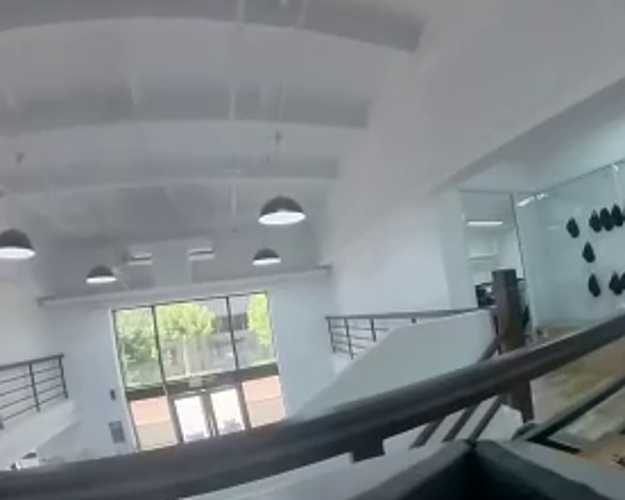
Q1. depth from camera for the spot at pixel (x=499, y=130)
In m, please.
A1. 2.220

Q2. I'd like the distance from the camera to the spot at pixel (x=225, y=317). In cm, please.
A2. 750.4

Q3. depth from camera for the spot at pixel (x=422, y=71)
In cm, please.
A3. 320.5

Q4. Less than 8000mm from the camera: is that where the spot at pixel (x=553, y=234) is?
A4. yes

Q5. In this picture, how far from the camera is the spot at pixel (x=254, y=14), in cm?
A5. 291.7

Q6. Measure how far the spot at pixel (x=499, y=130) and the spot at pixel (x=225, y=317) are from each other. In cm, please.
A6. 656.4

